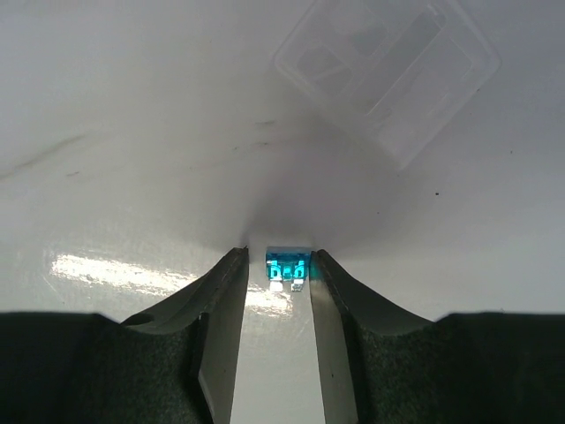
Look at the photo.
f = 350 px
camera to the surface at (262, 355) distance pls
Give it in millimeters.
Approximately 173 millimeters.
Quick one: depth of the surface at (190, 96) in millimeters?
Approximately 125 millimeters.
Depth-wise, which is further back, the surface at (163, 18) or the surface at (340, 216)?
The surface at (340, 216).
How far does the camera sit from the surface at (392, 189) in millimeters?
Approximately 142 millimeters.
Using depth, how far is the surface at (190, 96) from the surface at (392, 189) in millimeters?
Approximately 87 millimeters.
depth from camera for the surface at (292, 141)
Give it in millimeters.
Approximately 133 millimeters.
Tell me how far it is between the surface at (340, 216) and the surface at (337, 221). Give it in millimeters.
Approximately 2 millimeters.
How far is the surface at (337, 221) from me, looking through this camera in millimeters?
Approximately 147 millimeters.
